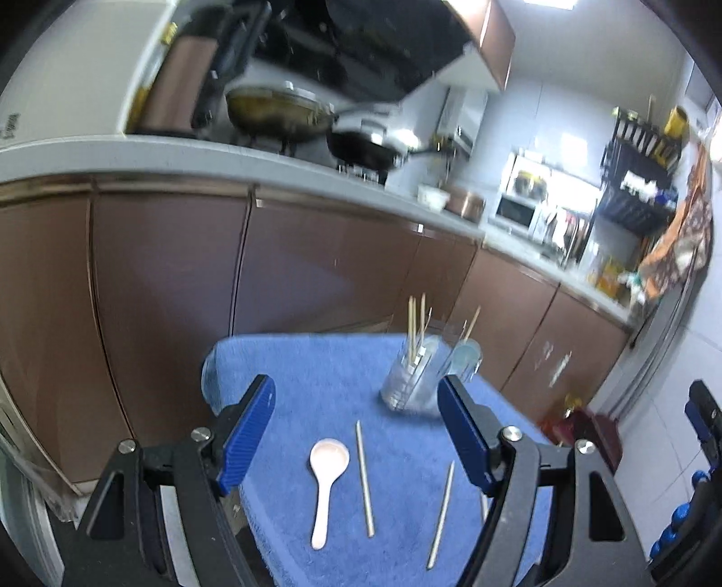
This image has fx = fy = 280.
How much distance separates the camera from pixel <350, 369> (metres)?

0.539 m

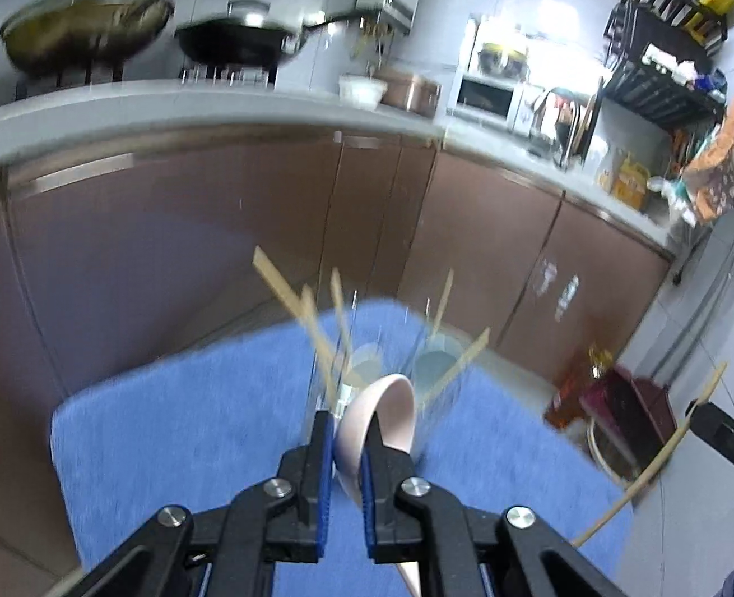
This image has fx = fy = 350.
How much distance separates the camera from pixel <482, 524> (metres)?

0.065 m

